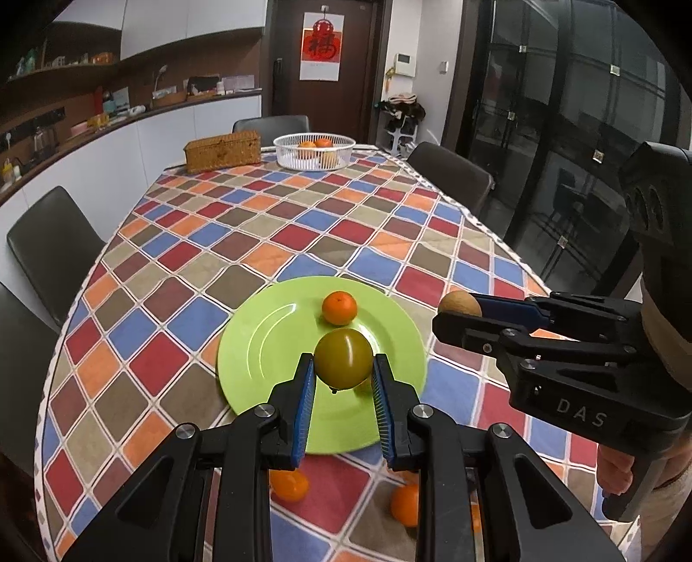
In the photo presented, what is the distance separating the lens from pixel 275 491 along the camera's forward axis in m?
0.164

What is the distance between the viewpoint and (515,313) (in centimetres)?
13.0

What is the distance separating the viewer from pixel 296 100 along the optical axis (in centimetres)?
176.3

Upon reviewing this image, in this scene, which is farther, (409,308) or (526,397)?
(409,308)

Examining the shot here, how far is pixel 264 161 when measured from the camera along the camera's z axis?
30.98 inches

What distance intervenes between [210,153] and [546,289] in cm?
96.2

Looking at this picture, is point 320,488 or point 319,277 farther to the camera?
point 319,277

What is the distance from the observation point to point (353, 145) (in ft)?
2.364

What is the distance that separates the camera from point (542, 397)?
65 millimetres

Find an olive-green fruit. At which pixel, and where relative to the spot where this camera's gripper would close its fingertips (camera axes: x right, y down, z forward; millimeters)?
(343, 358), offset (0, -8, -22)

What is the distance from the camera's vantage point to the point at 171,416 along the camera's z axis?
211 millimetres

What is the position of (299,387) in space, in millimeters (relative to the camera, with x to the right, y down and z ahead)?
(-17, 36, 98)

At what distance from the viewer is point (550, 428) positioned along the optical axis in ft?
0.725

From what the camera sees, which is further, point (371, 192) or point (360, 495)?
point (371, 192)

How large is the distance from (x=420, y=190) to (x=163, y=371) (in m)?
0.703

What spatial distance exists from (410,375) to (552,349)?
188mm

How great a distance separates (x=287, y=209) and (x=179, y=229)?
0.762ft

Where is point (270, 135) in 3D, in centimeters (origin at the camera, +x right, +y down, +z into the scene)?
(-32.5, -70.1, 99.8)
